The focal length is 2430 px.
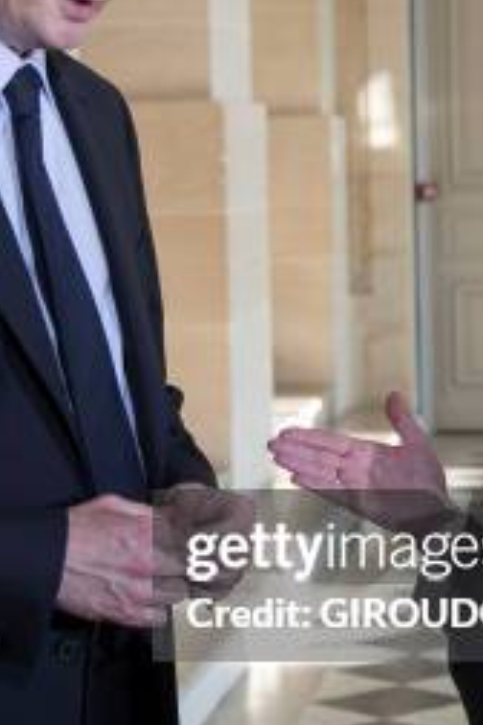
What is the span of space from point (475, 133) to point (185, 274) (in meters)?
5.11

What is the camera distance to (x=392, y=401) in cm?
256

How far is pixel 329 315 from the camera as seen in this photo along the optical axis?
1266 centimetres

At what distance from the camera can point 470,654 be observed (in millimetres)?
2472

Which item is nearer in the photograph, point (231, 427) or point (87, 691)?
point (87, 691)

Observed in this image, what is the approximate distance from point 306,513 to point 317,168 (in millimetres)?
3937

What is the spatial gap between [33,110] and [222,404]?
6.58 meters

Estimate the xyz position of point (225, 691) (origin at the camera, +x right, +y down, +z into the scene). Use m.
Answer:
(-0.05, 1.00, 7.41)

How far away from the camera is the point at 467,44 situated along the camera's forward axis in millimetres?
13638

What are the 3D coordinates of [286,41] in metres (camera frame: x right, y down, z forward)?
(0.23, -1.68, 12.67)

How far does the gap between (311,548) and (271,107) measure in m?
10.4

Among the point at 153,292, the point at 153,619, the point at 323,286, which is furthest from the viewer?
the point at 323,286

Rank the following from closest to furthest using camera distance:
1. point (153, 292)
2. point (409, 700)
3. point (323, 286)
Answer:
point (153, 292), point (409, 700), point (323, 286)

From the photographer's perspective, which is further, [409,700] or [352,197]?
[352,197]

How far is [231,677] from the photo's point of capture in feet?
24.7

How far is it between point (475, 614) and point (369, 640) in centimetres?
590

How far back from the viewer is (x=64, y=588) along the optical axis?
2201 mm

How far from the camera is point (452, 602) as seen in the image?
253cm

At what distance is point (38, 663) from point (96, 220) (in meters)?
0.47

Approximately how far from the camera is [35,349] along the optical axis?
7.37 feet

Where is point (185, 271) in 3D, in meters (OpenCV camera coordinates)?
(-0.21, -0.33, 8.92)

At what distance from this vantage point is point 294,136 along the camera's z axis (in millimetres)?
12614
